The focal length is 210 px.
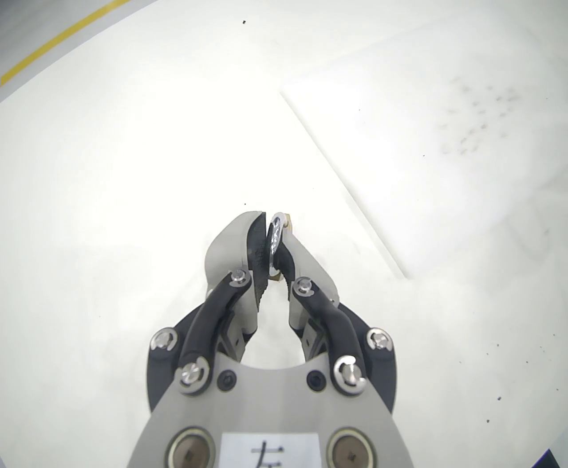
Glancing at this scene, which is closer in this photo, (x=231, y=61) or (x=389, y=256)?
(x=389, y=256)

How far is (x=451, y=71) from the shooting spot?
7.57 inches

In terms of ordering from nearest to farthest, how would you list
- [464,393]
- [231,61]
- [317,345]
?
1. [317,345]
2. [464,393]
3. [231,61]

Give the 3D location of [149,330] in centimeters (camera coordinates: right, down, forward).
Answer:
(-9.8, 7.5, 16.0)

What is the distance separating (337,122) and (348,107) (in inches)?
0.72

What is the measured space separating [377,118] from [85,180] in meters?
0.265

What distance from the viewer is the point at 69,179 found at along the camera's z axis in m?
0.180

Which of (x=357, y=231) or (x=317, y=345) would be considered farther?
(x=357, y=231)

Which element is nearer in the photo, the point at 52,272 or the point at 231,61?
the point at 52,272

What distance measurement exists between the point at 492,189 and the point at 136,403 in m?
0.345

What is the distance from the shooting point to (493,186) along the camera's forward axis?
17.8 cm

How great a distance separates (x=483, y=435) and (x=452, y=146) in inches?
9.82

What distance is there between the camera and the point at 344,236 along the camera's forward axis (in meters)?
0.171

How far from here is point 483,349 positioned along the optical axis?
161 mm

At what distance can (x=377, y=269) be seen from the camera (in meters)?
0.168

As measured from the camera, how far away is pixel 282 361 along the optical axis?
158 mm

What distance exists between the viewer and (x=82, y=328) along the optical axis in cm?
16.0

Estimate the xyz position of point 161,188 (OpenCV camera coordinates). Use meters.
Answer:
(-0.098, -0.039, 0.177)

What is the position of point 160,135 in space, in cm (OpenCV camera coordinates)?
(-10.4, -8.8, 18.5)

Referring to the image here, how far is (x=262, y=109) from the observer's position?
0.614 ft

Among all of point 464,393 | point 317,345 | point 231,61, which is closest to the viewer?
point 317,345

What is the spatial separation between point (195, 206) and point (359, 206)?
13.6 cm

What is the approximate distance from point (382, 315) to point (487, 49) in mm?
303
